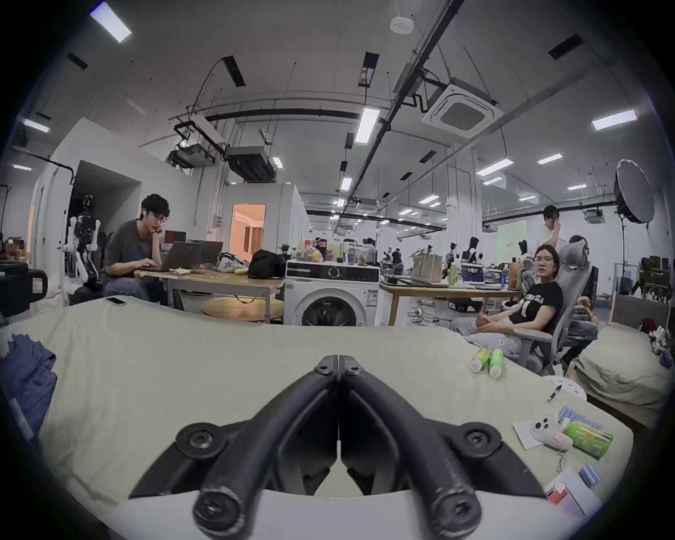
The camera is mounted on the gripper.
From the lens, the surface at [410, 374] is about 50.1 centimetres away.
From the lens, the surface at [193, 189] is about 473.1 centimetres away.
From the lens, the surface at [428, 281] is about 127.0 centimetres away.
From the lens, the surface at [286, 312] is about 121.1 centimetres away.
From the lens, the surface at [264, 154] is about 448.6 centimetres away.
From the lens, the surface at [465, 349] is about 65.5 centimetres away.
